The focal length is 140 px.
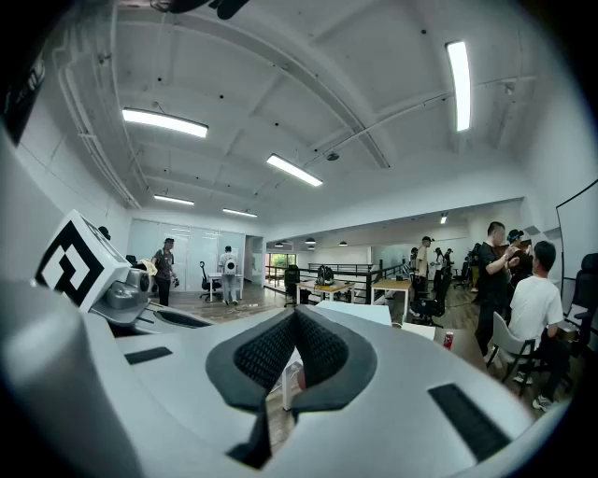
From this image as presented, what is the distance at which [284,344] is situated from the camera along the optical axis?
0.085 metres

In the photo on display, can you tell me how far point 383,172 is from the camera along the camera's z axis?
2.747 meters

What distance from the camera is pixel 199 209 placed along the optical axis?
4369 mm

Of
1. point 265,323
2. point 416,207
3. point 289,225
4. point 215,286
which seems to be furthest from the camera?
point 289,225

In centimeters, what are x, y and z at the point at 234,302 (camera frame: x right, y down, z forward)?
(-174.4, 180.8, 347.5)

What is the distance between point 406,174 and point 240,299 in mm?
5320

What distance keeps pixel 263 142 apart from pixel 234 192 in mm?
2310

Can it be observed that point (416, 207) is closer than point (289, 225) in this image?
Yes

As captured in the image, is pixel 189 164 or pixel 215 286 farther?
pixel 215 286

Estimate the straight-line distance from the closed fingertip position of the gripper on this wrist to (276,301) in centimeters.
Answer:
425.8

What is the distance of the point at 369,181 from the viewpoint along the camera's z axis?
2.993m

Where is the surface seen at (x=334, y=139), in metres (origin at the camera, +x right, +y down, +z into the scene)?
(0.694, -1.848, 2.334)

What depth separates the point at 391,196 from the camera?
2.622 m

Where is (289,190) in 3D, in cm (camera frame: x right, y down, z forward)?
(-27.3, -147.4, 443.3)

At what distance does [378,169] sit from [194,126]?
11.532 ft

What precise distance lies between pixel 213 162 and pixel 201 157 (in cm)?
33.5

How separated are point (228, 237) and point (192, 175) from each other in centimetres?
252.0

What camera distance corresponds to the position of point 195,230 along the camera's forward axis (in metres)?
4.261

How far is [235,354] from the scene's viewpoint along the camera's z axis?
48mm

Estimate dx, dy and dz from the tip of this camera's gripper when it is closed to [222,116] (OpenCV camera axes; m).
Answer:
(-1.246, -2.071, 1.659)

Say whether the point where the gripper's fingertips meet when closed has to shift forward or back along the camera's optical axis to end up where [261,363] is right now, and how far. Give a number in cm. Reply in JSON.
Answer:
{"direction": "back", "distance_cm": 4.5}

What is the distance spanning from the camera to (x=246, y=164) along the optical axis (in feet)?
10.336

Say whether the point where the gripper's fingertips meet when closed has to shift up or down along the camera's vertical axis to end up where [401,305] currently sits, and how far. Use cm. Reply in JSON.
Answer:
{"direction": "down", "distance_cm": 166.3}

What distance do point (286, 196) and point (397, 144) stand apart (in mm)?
3623

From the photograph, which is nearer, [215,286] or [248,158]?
[248,158]

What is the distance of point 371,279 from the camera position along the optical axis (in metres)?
2.868

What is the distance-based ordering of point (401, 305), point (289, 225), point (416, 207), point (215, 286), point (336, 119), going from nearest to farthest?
point (336, 119) → point (416, 207) → point (401, 305) → point (215, 286) → point (289, 225)
